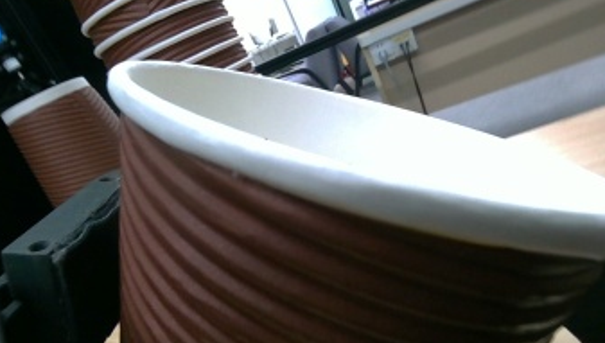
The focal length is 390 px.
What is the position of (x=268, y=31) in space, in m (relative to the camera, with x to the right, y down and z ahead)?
(-0.411, -1.681, 4.614)

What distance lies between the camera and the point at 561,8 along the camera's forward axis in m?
1.366

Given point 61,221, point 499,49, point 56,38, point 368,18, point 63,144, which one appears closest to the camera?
point 61,221

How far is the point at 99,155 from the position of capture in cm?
27.1

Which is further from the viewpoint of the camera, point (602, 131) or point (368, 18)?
point (368, 18)

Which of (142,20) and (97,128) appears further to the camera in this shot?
(97,128)

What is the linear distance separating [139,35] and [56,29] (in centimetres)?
136.5

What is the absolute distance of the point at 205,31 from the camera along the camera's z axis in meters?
0.221

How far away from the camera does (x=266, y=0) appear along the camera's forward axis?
447.4 centimetres

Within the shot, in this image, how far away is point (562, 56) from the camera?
143.3 centimetres

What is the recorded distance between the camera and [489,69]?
4.886 ft

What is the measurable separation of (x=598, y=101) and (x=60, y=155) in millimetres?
2258

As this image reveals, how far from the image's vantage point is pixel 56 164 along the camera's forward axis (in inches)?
10.34

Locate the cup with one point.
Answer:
(347, 248)

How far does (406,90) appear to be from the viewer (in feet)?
5.160

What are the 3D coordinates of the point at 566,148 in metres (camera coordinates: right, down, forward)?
(0.267, -0.024, 0.396)

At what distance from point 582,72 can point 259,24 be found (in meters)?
3.522
